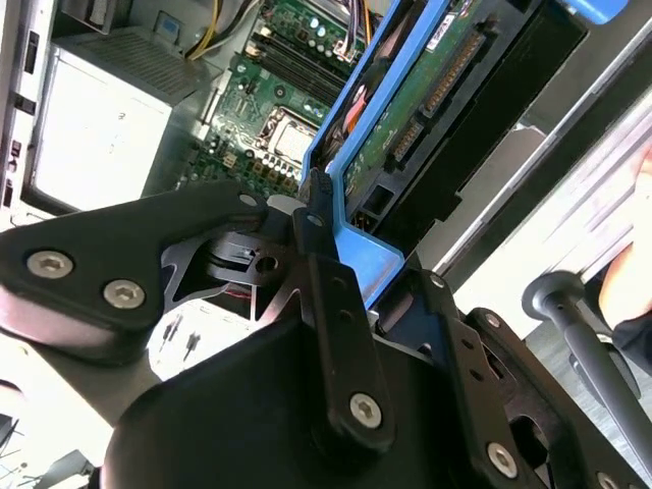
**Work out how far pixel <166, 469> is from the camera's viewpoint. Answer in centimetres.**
5.2cm

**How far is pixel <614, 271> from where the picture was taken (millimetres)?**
553mm

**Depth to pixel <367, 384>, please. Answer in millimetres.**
70mm

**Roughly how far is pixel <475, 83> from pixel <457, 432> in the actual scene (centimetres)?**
9.0cm

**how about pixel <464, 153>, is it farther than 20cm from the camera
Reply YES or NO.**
NO

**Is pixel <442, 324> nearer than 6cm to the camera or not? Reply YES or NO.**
NO

